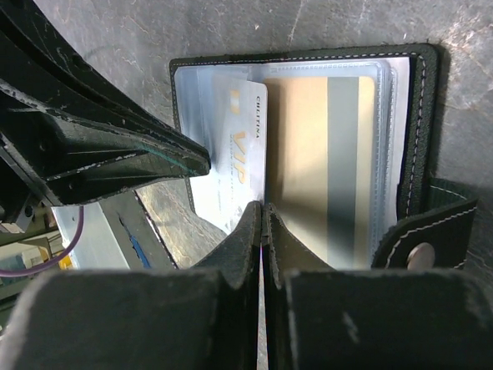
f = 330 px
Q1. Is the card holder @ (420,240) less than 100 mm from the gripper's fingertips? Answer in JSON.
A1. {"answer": true}

